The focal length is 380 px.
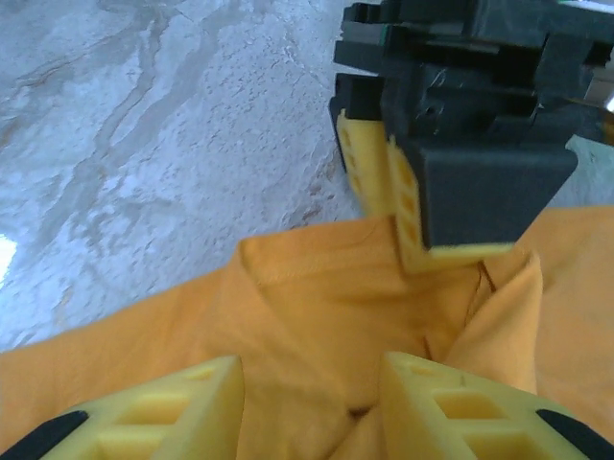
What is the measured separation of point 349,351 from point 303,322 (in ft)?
0.079

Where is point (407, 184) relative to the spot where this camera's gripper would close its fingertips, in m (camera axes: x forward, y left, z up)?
(0.028, -0.031, 0.050)

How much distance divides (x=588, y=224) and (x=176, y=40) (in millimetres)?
333

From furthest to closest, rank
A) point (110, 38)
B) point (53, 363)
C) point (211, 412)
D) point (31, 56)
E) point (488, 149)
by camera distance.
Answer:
point (110, 38), point (31, 56), point (53, 363), point (488, 149), point (211, 412)

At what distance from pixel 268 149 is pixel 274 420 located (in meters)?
0.138

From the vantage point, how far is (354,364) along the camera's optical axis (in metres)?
0.164

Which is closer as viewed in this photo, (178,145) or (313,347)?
(313,347)

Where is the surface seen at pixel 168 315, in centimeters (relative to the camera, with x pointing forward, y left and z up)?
(15.3, 5.7, -3.5)

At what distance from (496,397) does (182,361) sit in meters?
0.115

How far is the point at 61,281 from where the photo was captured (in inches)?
5.89

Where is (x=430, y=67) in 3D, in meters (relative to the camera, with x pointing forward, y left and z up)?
(0.098, -0.032, 0.043)

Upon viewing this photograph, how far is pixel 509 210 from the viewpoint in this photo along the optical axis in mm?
123

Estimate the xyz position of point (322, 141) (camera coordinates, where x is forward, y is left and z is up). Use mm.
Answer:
(230, -9, 55)

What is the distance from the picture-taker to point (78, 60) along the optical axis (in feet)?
0.625

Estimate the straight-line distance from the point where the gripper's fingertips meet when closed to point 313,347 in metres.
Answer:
0.069

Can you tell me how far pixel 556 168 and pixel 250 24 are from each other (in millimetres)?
211

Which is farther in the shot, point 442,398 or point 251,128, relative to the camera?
point 251,128

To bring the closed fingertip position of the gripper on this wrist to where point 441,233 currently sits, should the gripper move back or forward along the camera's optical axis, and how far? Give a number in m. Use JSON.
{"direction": "forward", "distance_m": 0.027}

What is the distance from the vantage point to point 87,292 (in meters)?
0.151

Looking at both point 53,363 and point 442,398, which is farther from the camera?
point 53,363

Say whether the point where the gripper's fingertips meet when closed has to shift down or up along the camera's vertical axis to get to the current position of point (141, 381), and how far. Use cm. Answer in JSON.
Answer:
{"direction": "down", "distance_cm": 2.1}

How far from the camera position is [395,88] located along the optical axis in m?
0.109

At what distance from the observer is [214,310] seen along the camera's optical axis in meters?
0.156

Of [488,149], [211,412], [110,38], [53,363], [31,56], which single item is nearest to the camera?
[211,412]

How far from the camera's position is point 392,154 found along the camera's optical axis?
0.124 metres

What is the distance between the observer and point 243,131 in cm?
21.1
